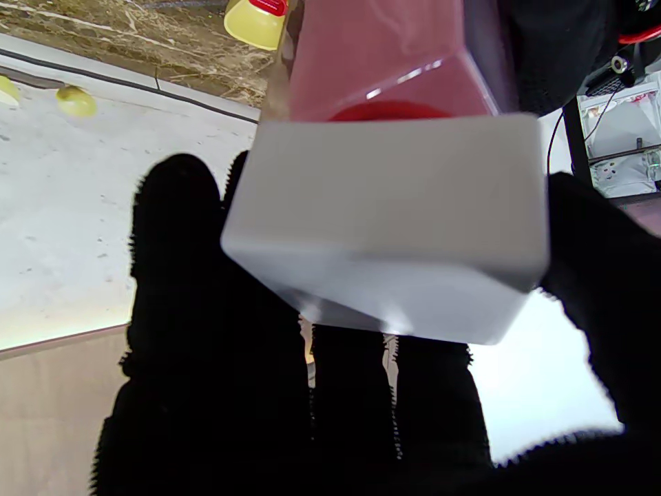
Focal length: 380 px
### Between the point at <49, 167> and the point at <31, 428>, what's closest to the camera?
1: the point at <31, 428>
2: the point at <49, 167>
1

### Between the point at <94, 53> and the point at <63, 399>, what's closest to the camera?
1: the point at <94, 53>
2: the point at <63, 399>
2

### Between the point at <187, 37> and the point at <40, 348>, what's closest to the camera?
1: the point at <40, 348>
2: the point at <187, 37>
1

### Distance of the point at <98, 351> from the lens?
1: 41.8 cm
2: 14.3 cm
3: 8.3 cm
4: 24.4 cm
1

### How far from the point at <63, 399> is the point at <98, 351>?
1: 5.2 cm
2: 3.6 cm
1

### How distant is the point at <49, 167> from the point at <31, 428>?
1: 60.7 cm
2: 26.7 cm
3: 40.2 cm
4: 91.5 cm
2

